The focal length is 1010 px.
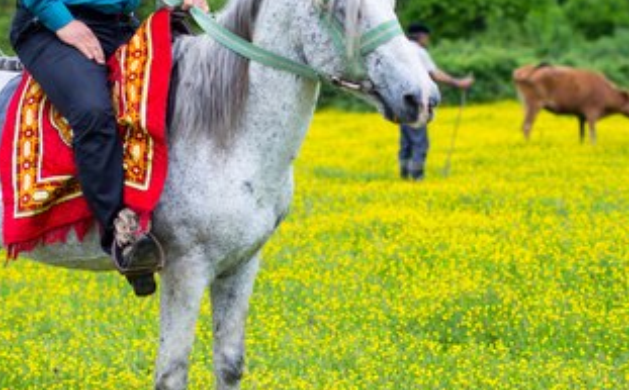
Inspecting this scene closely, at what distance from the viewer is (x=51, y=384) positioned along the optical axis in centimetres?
796

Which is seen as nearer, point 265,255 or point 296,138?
point 296,138

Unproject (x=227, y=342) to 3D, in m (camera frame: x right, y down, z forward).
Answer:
(-0.50, 0.85, 5.94)

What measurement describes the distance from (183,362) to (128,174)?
112 cm

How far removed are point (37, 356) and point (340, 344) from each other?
2.57m

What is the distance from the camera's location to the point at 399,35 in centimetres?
500

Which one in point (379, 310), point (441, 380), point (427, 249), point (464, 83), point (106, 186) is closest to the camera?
point (106, 186)

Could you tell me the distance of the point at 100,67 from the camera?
17.9 feet

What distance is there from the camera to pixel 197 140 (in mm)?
5450

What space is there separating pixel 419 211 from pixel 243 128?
10163 mm

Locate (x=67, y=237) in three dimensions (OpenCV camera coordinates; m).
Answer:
(-1.42, 0.24, 5.85)

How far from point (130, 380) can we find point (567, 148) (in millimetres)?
17844

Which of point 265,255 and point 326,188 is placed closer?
point 265,255

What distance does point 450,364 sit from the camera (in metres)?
8.22

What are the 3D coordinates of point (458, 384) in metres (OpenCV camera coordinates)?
(1.07, 1.41, 7.64)

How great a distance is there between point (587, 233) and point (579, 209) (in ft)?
7.61

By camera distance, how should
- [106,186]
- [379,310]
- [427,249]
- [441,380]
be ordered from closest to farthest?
1. [106,186]
2. [441,380]
3. [379,310]
4. [427,249]

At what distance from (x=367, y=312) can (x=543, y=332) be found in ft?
5.67

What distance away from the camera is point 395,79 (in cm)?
491

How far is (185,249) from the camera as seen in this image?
5.48 m

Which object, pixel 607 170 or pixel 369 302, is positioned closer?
pixel 369 302

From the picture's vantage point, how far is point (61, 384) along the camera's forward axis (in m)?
7.90

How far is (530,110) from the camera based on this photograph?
2622 centimetres
